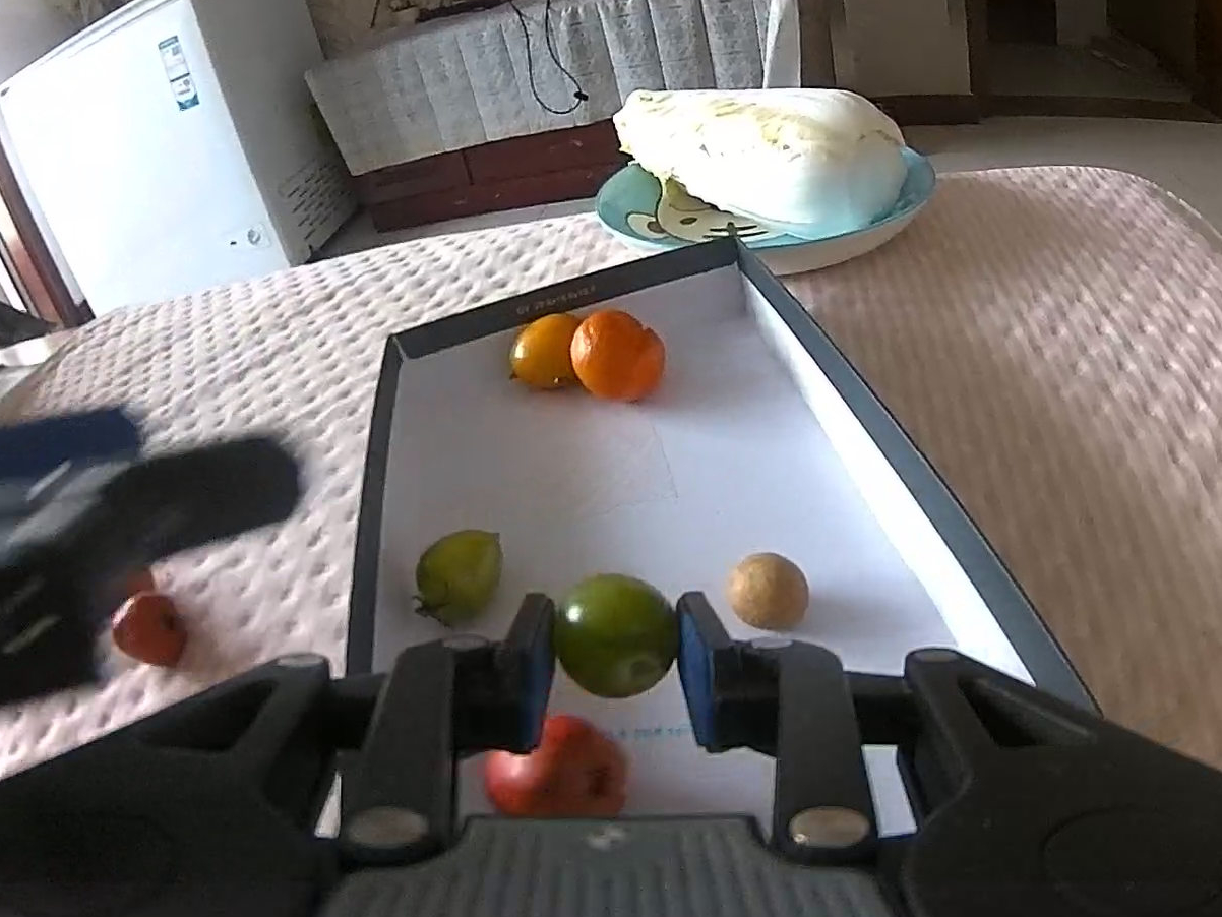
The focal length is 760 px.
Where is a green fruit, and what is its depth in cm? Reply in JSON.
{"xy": [618, 628], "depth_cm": 12.8}
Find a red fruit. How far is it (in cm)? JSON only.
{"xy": [149, 628], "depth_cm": 25.0}
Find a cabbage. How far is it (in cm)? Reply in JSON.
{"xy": [810, 165], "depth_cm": 36.0}
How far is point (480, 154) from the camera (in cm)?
177.0
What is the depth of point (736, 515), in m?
0.263
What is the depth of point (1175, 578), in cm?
19.2
